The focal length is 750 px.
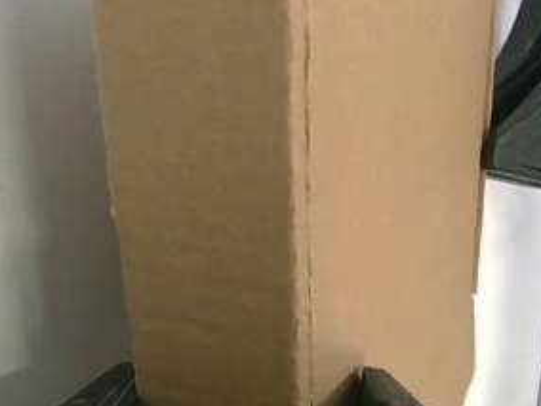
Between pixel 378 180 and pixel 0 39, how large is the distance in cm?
7.0

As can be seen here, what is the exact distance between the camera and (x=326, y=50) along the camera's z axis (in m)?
0.106

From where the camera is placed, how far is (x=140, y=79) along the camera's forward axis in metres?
0.103

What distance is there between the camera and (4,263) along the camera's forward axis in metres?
0.133

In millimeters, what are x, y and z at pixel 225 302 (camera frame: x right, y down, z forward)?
(-7, 15, 108)

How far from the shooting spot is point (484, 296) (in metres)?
0.440

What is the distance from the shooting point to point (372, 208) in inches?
5.43

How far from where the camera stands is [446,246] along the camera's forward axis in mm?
222

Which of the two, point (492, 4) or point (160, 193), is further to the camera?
point (492, 4)

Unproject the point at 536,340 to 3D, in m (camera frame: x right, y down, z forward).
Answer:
(0.224, 0.116, 0.616)

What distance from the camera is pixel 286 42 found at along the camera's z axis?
0.096 meters

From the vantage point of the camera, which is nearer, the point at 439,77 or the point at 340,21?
the point at 340,21

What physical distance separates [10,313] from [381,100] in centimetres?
7.7

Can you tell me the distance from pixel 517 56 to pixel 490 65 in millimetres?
62

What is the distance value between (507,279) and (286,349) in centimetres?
41.2

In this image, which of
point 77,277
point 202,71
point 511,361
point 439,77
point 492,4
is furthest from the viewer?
point 511,361

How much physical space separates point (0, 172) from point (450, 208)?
13.6cm

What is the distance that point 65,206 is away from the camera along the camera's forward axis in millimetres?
144

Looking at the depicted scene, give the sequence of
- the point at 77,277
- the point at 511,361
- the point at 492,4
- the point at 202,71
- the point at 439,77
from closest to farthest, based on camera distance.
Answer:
the point at 202,71
the point at 77,277
the point at 439,77
the point at 492,4
the point at 511,361

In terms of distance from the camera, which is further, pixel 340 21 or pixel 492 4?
pixel 492 4

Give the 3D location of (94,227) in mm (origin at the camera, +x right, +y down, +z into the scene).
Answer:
(-35, 5, 151)

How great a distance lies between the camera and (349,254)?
12.5 centimetres

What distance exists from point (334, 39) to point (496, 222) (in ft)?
1.167
